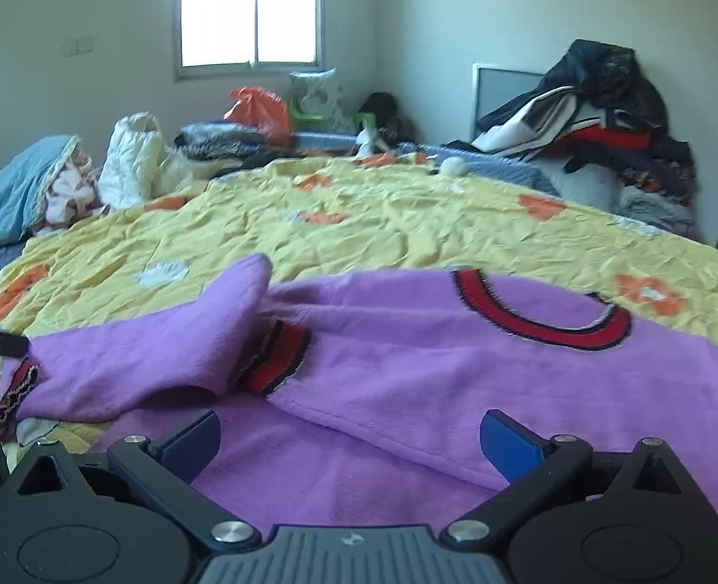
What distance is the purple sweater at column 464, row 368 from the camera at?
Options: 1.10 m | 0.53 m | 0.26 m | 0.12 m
0.26 m
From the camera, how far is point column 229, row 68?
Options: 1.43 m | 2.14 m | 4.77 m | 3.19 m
2.14 m
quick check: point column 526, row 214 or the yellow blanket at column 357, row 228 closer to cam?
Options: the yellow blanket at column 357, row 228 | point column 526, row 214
the yellow blanket at column 357, row 228
